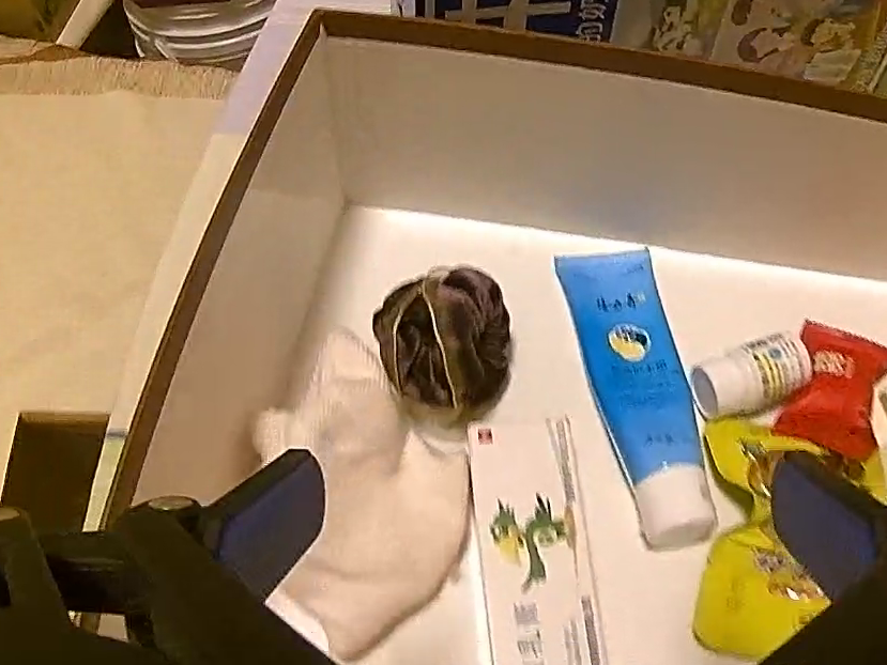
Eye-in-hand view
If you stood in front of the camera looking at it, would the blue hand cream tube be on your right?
No
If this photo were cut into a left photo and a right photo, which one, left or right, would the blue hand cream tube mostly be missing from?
Left
